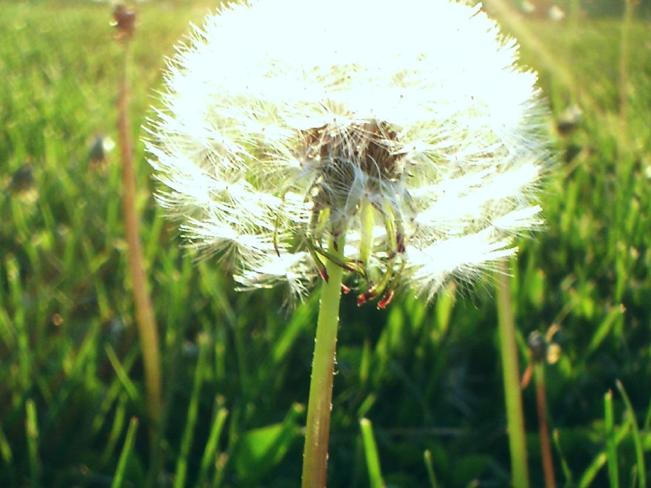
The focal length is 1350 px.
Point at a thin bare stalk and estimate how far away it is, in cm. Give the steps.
Location: (135, 237)
Edge pixels: (115, 14), (155, 438)
Size in pixels = √((155 − 115)² + (438 − 14)²) = 426 px
True size ≈ 10.2 cm
Depth = focal length × true size / size in pixels = 1350 × 10.2 / 426 = 32.3 cm
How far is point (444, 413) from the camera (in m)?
0.381
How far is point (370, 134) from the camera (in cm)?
20.9
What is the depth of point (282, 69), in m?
0.222
